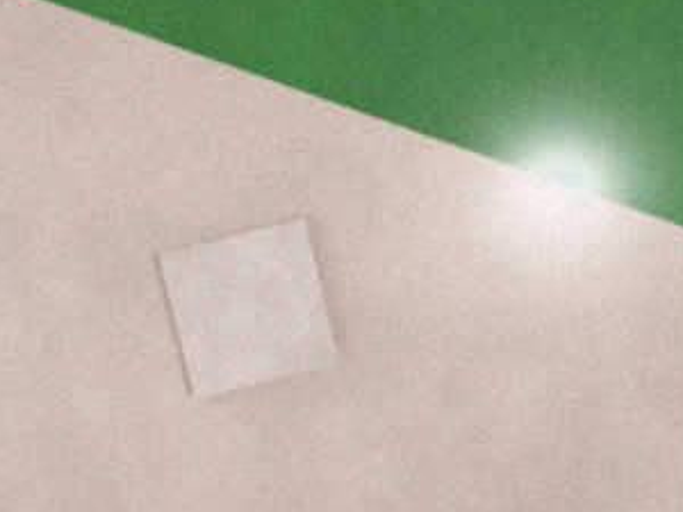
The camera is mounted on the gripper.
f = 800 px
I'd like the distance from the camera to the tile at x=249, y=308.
The depth is 13.6 inches.
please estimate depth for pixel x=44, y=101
Pixel x=44, y=101 sits about 13.2 inches away.
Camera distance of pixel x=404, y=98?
Its depth is about 13.9 inches.
